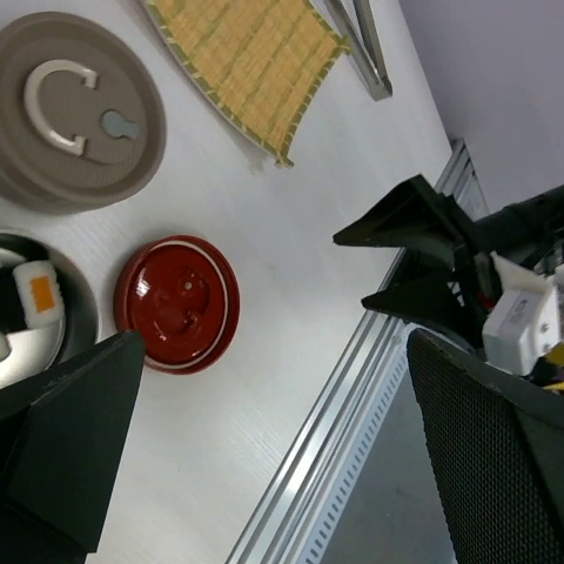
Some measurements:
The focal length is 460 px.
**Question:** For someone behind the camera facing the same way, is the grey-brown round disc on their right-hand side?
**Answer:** No.

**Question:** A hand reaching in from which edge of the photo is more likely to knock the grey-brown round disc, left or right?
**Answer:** Left.

